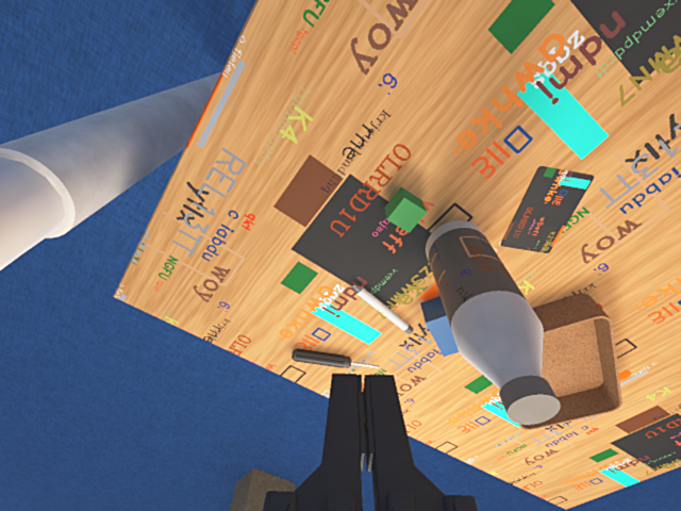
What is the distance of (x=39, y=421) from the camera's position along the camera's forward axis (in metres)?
2.079

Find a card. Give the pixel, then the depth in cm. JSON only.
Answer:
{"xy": [546, 209], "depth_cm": 33.4}

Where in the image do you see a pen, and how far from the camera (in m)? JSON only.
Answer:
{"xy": [383, 309], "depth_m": 0.398}

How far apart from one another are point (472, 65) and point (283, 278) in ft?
0.882

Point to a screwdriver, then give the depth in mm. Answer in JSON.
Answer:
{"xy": [325, 359], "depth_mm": 441}

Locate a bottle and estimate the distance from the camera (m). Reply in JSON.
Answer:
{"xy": [492, 319], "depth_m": 0.234}

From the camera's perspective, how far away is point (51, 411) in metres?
2.020

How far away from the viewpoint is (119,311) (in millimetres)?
1571

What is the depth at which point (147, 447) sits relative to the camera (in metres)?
2.215

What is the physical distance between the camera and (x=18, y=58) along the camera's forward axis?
3.356 feet

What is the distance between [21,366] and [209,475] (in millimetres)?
1341

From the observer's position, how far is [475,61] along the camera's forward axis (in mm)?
268

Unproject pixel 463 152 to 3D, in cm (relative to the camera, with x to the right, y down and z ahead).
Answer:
(10.9, -9.1, 30.7)

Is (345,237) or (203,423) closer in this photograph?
(345,237)

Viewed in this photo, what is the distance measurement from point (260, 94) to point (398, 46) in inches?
4.55

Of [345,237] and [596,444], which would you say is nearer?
[345,237]

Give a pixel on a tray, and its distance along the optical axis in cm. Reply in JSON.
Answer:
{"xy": [579, 359], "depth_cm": 44.3}

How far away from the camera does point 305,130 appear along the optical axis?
30.0 centimetres

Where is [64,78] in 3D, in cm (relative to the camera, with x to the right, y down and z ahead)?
(-83.7, -53.7, 104.9)

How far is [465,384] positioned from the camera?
1.581 ft

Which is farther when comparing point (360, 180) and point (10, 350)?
point (10, 350)

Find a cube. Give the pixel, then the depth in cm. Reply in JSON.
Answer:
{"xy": [404, 210], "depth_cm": 31.1}

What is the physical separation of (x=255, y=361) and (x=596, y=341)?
0.432m
